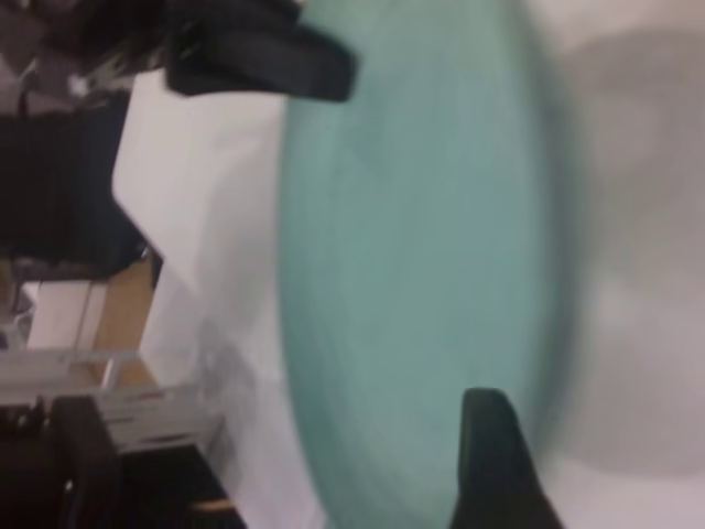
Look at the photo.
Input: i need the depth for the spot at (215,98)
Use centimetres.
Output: 61.9 cm.
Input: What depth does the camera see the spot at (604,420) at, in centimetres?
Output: 31.6 cm.
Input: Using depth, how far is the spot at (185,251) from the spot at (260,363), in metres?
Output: 0.166 m.
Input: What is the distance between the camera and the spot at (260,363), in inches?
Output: 21.1 in.
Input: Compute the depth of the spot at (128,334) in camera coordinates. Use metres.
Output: 2.084 m.
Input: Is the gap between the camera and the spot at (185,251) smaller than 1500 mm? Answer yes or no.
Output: Yes.
